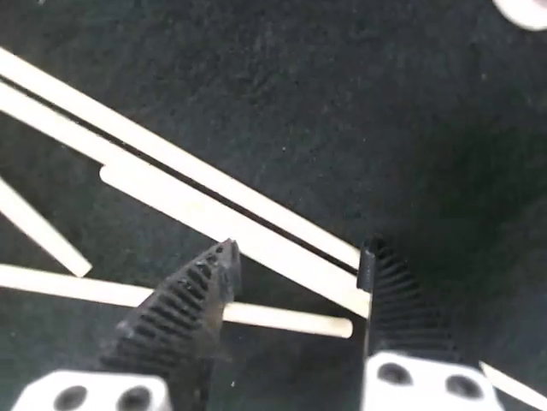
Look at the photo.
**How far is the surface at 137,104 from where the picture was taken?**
Approximately 11 cm.

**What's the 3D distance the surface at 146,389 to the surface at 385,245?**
Approximately 8 cm.

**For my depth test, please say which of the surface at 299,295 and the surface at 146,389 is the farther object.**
The surface at 299,295.

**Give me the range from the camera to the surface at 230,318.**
Approximately 13 cm.

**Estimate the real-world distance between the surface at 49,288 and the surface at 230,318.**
Approximately 6 cm.

